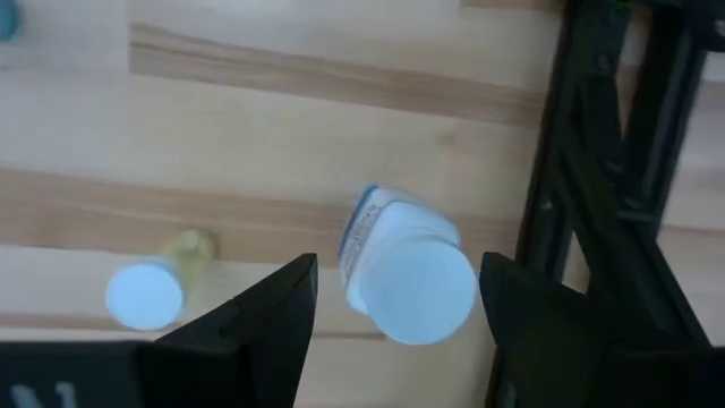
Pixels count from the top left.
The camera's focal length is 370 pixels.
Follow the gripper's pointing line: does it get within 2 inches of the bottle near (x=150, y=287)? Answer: Nope.
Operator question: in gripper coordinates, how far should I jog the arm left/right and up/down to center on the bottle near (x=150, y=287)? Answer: Left 3.9 inches and down 1.1 inches.
